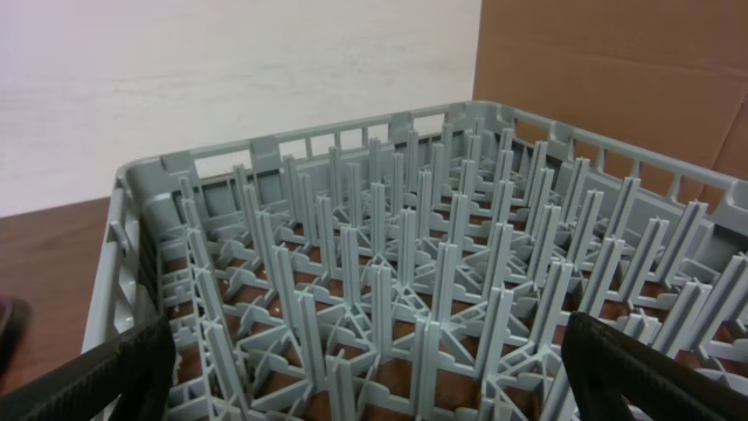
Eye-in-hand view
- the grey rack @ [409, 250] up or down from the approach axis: down
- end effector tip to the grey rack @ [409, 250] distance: 23 centimeters
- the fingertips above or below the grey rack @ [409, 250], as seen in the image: below
